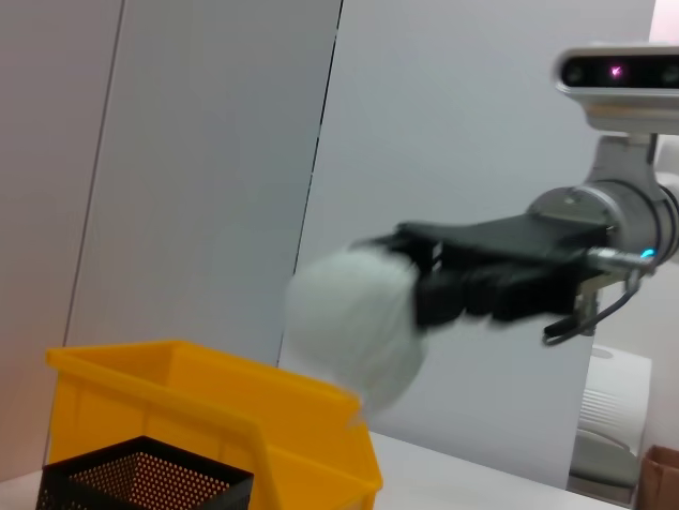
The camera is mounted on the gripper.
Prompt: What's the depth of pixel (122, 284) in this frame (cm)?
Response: Approximately 59.3 centimetres.

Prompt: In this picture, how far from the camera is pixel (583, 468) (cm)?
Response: I'd estimate 239.6 centimetres.

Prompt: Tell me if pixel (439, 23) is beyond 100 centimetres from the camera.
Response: No

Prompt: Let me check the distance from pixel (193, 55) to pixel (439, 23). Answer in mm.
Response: approx 371 millimetres

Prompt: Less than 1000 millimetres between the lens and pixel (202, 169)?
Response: Yes

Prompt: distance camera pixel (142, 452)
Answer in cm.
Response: 34.9 centimetres, roughly.

